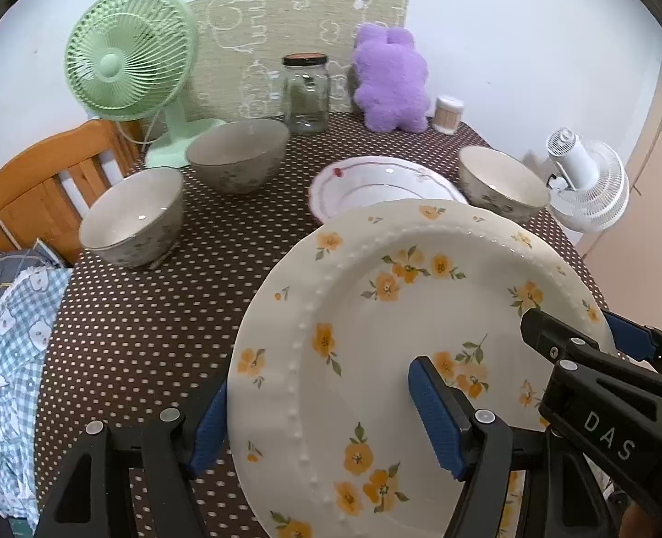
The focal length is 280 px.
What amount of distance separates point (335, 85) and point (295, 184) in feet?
0.97

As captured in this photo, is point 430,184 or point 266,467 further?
point 430,184

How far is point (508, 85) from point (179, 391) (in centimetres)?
81.9

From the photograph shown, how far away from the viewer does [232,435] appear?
0.08 metres

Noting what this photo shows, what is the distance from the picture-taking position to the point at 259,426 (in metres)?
0.08

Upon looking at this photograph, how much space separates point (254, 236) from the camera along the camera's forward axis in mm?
285

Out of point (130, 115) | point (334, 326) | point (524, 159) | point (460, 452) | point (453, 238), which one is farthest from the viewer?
point (524, 159)

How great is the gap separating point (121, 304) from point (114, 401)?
10.2 cm

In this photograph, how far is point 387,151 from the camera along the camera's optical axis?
40.9 cm

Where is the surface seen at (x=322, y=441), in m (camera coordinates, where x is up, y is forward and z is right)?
(-0.062, 0.088, -0.003)

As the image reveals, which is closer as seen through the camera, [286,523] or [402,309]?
[286,523]

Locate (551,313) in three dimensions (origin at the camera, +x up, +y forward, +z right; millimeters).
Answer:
(-24, 122, 126)

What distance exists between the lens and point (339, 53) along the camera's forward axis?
423 mm

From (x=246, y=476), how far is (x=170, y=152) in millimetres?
476

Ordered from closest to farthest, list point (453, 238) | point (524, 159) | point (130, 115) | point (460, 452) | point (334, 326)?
1. point (460, 452)
2. point (334, 326)
3. point (453, 238)
4. point (130, 115)
5. point (524, 159)

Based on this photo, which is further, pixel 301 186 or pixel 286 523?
pixel 301 186

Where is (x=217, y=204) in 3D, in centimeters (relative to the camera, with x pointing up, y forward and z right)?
(8.1, 32.2, -13.9)

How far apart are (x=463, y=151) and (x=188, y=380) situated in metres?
0.37

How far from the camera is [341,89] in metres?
0.48

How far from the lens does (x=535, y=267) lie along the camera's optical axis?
0.421 feet

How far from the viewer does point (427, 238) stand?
0.14m

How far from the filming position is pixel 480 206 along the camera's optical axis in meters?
0.28

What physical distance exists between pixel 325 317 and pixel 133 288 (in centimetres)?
24.0
